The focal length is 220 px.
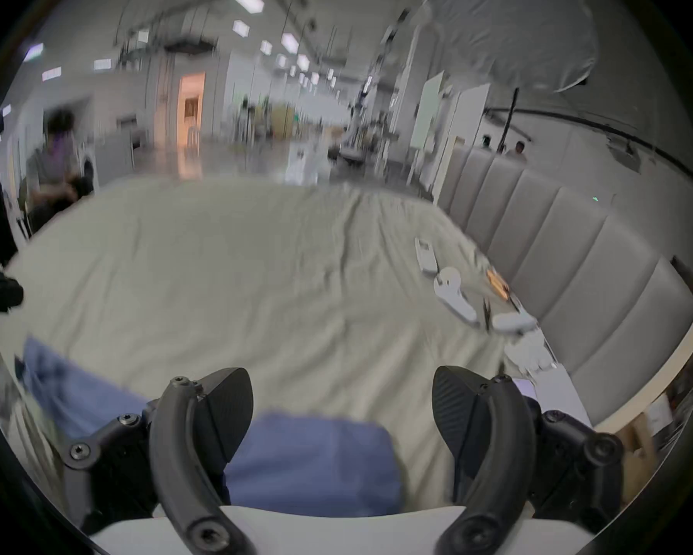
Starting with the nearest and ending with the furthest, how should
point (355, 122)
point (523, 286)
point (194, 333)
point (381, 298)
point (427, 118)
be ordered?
point (194, 333), point (381, 298), point (523, 286), point (427, 118), point (355, 122)

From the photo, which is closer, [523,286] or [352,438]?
[352,438]

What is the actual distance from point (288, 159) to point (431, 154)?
283.8 cm

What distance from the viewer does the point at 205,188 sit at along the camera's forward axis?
78.3 cm

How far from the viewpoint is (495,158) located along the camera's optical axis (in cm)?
58.1

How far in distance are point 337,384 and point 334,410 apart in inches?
1.52

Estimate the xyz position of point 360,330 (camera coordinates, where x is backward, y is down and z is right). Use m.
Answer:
(-0.359, 0.088, 0.023)

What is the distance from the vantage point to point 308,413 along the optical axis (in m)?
0.238

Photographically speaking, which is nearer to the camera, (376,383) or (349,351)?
(376,383)

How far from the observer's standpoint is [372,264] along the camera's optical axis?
1.692 ft

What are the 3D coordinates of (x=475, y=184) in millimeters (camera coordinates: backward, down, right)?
(-697, -352, 495)

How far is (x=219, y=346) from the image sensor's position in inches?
11.09

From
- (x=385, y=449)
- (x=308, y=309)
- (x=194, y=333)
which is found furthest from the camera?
(x=308, y=309)

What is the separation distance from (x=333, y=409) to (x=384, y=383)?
83 mm

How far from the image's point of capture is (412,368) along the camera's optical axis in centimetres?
31.2

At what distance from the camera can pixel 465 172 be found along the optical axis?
757mm

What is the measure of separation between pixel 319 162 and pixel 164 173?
311.1 centimetres

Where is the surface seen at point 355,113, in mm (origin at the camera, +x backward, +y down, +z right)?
(-3122, -2858, 172)

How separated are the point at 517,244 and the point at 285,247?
651mm

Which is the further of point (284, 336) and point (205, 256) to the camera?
point (205, 256)

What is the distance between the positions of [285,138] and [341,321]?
688.5 centimetres

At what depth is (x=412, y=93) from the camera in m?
3.929

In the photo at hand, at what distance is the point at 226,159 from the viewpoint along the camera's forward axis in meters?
3.741
